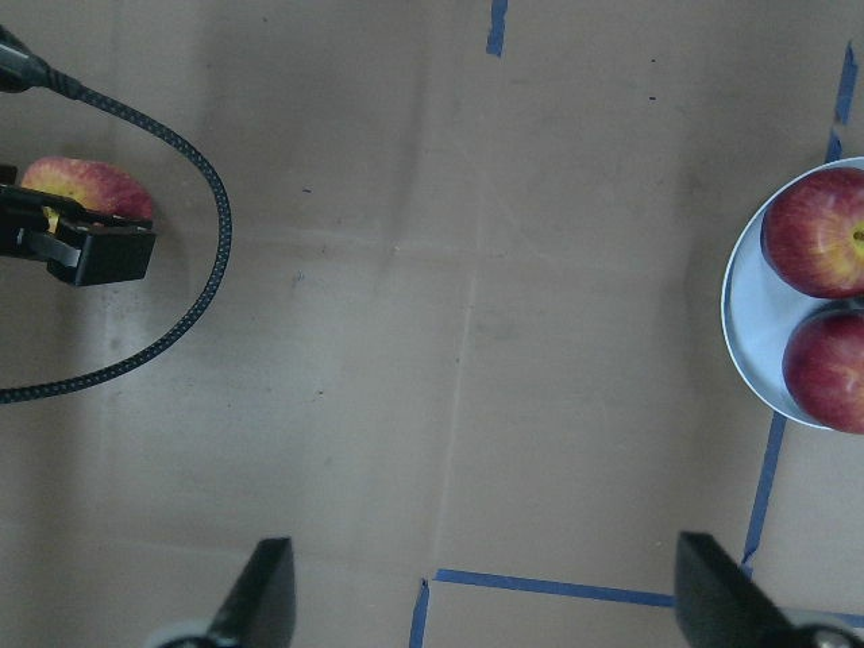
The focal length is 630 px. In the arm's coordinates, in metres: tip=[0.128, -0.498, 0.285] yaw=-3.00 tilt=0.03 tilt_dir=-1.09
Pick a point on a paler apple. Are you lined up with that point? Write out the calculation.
Paler apple: at (814, 222)
Where the gripper would land: (456, 371)
Offset right in the image ≈ 0.204 m
Offset up in the image ≈ 0.093 m
Image right, in the arm's axes = (cos(yaw), sin(yaw)) = (cos(-3.00), sin(-3.00)) = (-0.990, -0.141)
Image up, in the arm's axes = (-sin(yaw), cos(yaw)) = (0.141, -0.990)
Move = offset right × image right + offset up × image up = 0.204 × (-0.990, -0.141) + 0.093 × (0.141, -0.990) = (-0.189, -0.121) m
New position = tip + move = (0.128, -0.498) + (-0.189, -0.121) = (-0.061, -0.619) m
Length of the move = √((-0.189)² + (-0.121)²) = 0.224 m
Lined up (within 0.02 m)? 0.224 ≥ 0.02, so no
